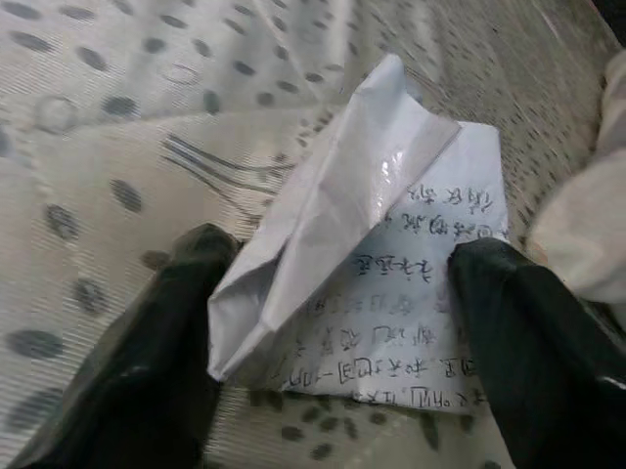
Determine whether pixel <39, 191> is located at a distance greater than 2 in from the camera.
Yes.
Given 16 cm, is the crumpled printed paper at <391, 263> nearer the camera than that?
Yes.
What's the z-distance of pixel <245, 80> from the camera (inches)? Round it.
About 5 in.
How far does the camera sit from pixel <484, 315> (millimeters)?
About 83 mm.
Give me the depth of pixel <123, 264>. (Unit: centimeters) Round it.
About 8 cm.
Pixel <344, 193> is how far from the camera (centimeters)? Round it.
About 7 cm.
